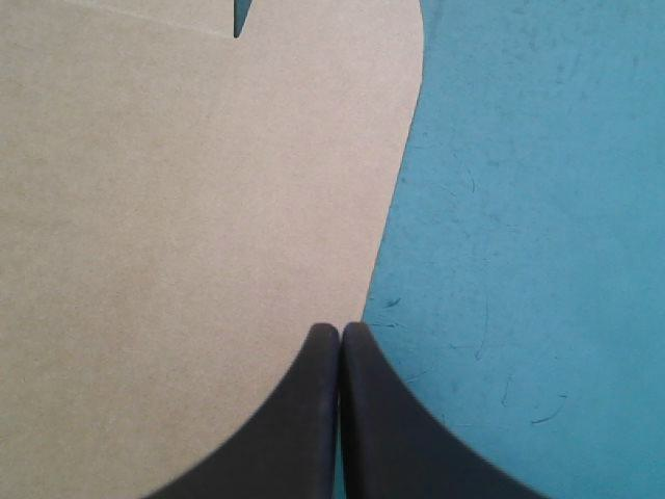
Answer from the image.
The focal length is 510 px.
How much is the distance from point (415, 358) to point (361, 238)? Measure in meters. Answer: Straight line: 0.063 meters.
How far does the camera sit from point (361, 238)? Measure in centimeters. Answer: I'd say 25.5 centimeters.
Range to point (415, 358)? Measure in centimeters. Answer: Roughly 24.4 centimeters from the viewpoint.
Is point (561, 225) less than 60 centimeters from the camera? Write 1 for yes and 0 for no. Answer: 1
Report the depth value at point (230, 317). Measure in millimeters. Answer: Close to 246 millimeters.
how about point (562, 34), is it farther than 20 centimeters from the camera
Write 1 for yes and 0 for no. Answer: 1
